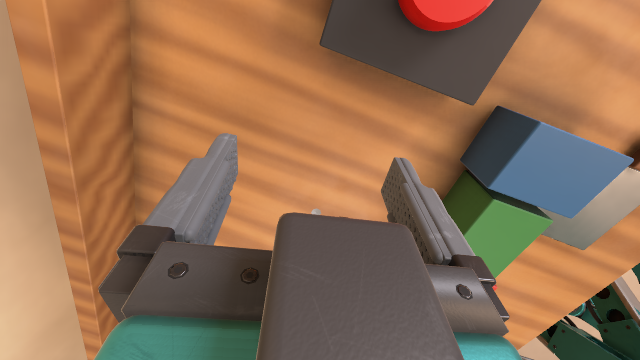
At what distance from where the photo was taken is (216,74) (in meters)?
0.27

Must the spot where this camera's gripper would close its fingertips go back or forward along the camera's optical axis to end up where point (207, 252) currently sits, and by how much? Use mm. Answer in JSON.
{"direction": "back", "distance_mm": 89}

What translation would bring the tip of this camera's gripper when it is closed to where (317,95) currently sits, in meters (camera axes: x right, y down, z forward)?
(0.001, -0.081, 0.109)

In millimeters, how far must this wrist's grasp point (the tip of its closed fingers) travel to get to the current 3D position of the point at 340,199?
174

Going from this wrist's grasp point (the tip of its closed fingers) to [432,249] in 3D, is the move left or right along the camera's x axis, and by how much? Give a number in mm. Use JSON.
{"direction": "right", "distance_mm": 48}

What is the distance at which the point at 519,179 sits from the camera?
22.1 centimetres

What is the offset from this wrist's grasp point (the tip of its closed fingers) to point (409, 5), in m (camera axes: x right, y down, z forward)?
(0.064, -0.108, 0.011)

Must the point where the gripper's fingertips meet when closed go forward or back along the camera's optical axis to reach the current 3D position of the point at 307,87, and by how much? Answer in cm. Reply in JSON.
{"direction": "forward", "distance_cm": 10.6}

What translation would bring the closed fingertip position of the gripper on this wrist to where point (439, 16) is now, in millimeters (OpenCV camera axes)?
(83, -99, 9)

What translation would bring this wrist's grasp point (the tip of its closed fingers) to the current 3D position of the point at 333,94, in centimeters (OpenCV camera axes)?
(1.8, -8.1, 10.7)

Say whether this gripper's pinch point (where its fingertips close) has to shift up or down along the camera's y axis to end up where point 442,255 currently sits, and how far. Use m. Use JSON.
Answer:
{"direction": "down", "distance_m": 0.039}

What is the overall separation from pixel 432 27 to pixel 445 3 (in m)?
0.01

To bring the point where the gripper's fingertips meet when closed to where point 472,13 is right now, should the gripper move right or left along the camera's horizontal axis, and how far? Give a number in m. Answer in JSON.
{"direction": "right", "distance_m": 0.103}

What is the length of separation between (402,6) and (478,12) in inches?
1.95

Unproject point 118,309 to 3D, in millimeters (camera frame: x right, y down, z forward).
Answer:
(-57, 37, 71)

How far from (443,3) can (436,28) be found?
0.050ft

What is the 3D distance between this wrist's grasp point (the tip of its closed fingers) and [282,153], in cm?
15.2

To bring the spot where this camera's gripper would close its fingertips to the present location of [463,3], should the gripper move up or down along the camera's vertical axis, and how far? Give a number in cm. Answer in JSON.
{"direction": "up", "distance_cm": 10.5}

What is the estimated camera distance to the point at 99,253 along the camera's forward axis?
32.3 cm

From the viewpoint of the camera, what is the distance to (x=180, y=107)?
28.7cm
